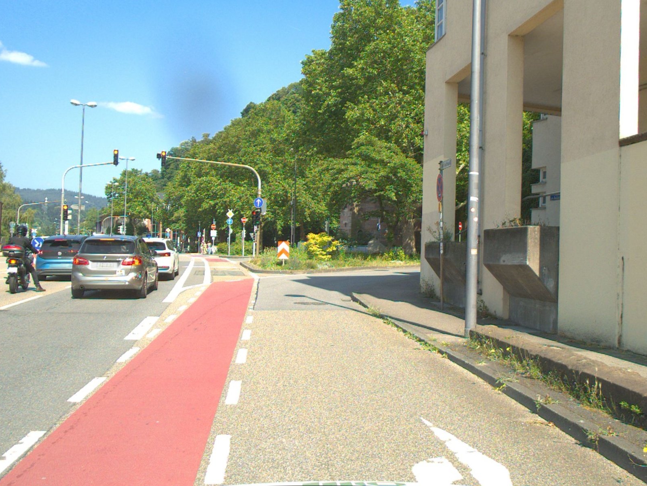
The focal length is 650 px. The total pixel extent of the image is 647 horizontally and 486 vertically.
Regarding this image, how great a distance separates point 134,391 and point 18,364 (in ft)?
7.24

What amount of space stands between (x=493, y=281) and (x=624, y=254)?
13.8 feet

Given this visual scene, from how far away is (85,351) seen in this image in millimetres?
8747

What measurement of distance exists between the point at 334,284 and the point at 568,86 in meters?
13.3

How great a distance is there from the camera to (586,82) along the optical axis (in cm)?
1012

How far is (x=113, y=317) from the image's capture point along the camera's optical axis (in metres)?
12.5

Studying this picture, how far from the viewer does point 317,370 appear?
25.1 feet

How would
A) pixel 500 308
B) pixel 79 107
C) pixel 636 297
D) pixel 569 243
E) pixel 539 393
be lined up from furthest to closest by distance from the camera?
1. pixel 79 107
2. pixel 500 308
3. pixel 569 243
4. pixel 636 297
5. pixel 539 393

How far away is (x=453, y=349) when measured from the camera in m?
9.14

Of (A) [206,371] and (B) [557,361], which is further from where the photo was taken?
(A) [206,371]

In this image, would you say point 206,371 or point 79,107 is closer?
point 206,371

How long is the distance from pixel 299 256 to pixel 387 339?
2259cm

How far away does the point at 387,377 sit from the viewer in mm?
7344

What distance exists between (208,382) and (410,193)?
2790cm

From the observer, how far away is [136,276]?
16.0 m

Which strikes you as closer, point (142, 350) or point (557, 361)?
point (557, 361)

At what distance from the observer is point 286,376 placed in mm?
7311

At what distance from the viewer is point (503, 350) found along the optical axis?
8.19 metres

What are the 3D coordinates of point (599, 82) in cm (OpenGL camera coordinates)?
(411, 228, -975)

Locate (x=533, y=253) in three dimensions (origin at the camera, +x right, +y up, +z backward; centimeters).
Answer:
(345, -16, -1074)

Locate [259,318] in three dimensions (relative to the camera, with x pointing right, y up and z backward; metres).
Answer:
(-1.23, -1.39, -12.55)

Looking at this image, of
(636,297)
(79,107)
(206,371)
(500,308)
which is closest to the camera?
(206,371)

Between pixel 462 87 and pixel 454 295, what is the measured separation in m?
5.37
